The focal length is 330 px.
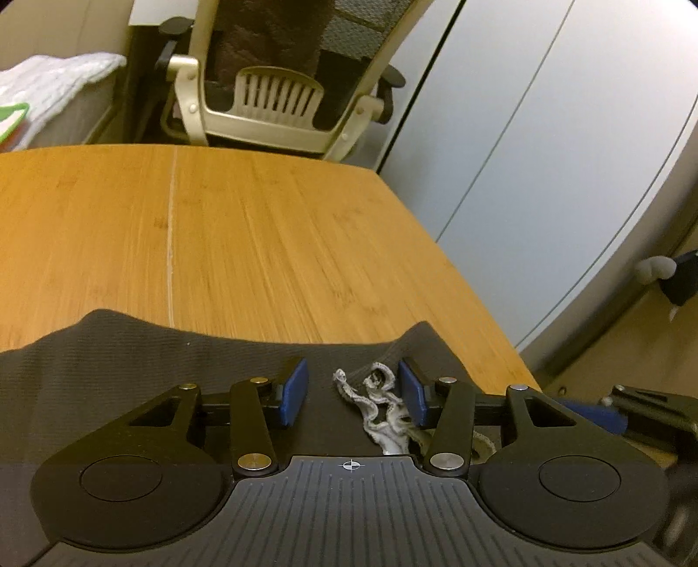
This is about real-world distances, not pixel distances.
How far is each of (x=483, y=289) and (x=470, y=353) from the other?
658 millimetres

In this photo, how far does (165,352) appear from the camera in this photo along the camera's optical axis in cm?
14.5

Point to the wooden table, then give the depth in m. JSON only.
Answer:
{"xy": [262, 240], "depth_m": 0.255}

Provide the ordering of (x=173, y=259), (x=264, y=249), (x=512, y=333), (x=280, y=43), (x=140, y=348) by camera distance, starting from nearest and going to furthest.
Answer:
(x=140, y=348) < (x=173, y=259) < (x=264, y=249) < (x=280, y=43) < (x=512, y=333)

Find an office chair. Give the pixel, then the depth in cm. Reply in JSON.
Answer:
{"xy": [279, 96], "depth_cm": 63.6}

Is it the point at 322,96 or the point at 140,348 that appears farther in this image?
the point at 322,96

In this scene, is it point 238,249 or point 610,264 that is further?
point 610,264

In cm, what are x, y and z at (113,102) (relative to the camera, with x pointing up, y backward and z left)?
(59.6, -73.4, 76.2)

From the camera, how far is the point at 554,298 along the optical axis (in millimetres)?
703

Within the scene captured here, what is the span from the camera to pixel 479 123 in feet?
2.571

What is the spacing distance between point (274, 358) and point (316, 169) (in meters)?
0.277

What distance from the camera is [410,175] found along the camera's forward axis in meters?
1.009

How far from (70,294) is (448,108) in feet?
3.287

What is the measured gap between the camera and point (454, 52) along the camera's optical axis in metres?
0.793

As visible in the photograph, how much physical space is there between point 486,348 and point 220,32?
2.406 feet

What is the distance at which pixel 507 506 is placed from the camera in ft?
0.147

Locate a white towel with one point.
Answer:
(53, 83)

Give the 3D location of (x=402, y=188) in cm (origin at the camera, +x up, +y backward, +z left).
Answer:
(32.5, -103.9, -17.2)

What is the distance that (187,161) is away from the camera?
294 millimetres

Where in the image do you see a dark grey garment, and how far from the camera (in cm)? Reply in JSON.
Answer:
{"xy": [131, 367], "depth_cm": 13.0}

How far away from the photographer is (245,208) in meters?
0.275
